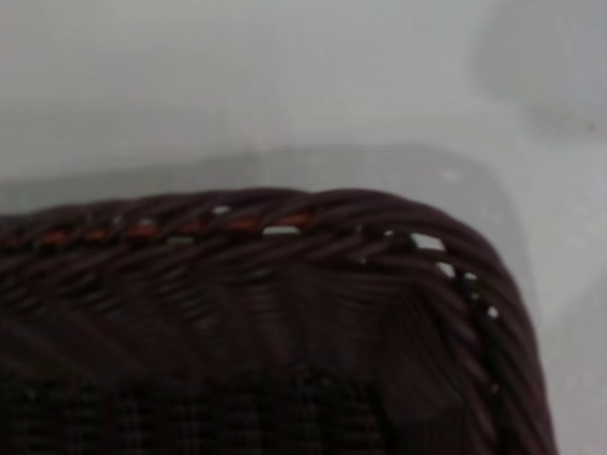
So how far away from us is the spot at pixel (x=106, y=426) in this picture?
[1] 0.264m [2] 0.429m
1
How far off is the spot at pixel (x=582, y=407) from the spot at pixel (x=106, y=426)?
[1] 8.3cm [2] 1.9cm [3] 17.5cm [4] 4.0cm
3
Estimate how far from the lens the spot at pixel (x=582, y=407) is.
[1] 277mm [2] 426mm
1
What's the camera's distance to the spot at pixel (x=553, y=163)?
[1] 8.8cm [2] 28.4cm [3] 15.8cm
2
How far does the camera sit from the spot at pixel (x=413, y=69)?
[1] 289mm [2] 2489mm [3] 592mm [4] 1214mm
1
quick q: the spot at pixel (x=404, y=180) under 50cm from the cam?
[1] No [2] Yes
2
